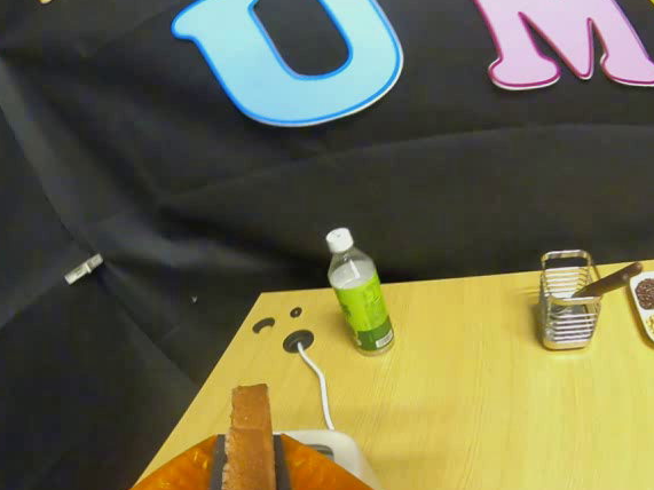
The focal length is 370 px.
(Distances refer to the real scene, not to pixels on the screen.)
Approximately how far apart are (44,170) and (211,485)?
0.81m

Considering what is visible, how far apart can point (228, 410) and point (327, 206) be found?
1.327ft

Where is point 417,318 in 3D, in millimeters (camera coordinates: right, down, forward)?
(141, 124, 553)

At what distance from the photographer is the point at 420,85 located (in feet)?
1.58

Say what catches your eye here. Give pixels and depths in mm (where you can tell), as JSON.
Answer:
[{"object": "green-labelled bottle", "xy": [361, 298], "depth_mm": 471}, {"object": "knife", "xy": [614, 281]}, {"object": "white toaster", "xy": [345, 451], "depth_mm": 211}, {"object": "wooden table", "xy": [485, 403], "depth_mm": 375}]

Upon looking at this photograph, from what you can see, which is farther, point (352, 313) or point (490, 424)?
point (352, 313)

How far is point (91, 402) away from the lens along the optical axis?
60.4 centimetres

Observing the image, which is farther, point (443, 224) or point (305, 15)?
point (443, 224)

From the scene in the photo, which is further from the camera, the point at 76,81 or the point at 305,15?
the point at 76,81

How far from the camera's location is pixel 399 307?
59.2cm

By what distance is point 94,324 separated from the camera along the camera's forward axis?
67.0 cm

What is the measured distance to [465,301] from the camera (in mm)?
554

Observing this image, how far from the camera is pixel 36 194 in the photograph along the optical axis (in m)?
0.61

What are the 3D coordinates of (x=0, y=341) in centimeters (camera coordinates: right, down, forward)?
(-59.8, 18.9, 47.8)

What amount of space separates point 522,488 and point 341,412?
254 mm

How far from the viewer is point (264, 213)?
0.67m

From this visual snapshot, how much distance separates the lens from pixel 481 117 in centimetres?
48.7

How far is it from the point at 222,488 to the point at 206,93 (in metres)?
0.62
